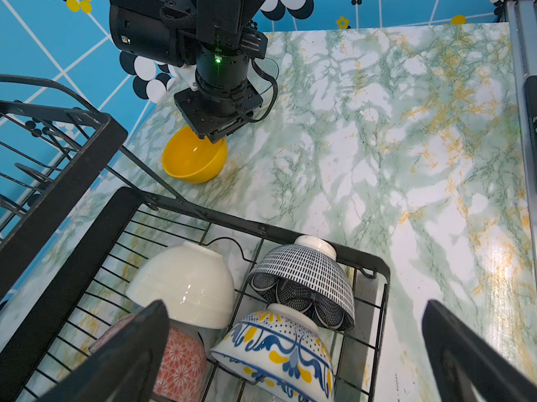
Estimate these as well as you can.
### Straight-line distance, gripper fingertips to the pink-red bowl at (x=183, y=367) (centimeters)?
21.0 cm

### Estimate the straight-line distance from the gripper tips to the blue-yellow bowl at (x=284, y=349). (Unit: centimeters)
13.2 cm

### From the wrist camera view, how far is the cream-white bowl at (x=186, y=285) from the fingertips (centimeters)?
19.4 cm

### How far is the black-and-white bowl at (x=303, y=278) from the end effector fingertips (centimeters)?
13.4 cm

